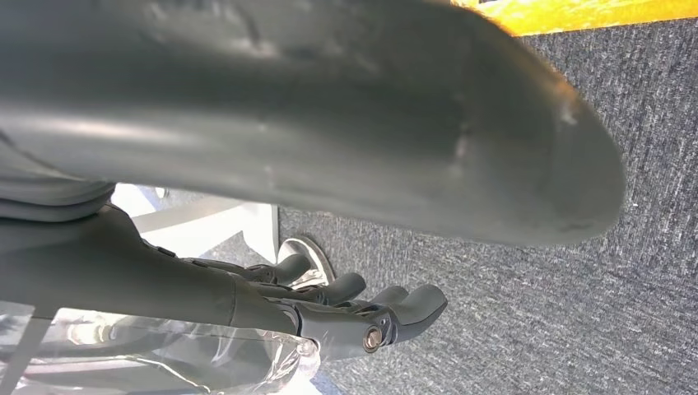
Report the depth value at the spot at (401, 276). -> 87.4 centimeters.
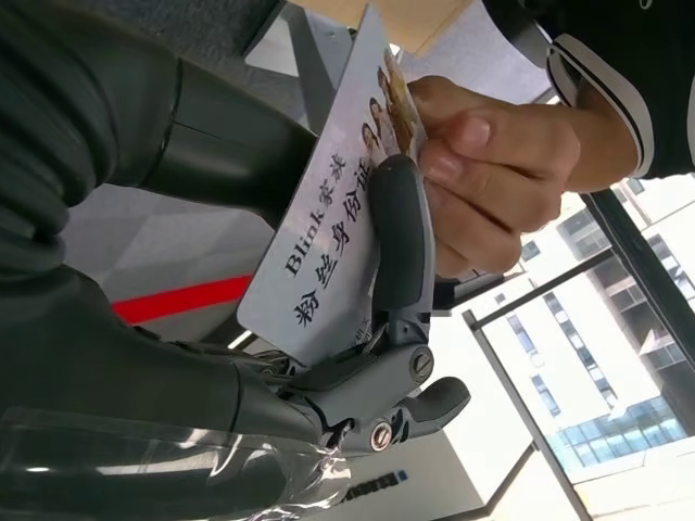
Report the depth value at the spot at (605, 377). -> 346.0 centimeters.
